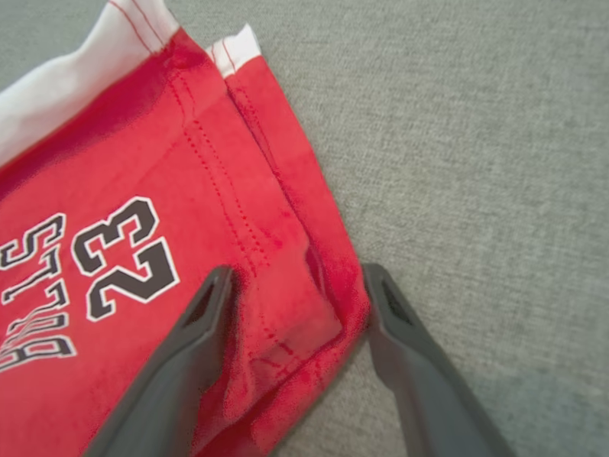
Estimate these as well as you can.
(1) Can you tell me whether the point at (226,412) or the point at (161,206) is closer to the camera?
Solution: the point at (226,412)
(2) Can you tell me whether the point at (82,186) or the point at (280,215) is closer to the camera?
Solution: the point at (280,215)
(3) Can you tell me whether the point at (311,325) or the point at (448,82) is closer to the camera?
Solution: the point at (311,325)
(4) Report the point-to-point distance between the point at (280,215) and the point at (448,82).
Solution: 3 inches
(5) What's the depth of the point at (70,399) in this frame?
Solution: 4 inches
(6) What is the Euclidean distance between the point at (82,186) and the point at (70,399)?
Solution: 3 inches
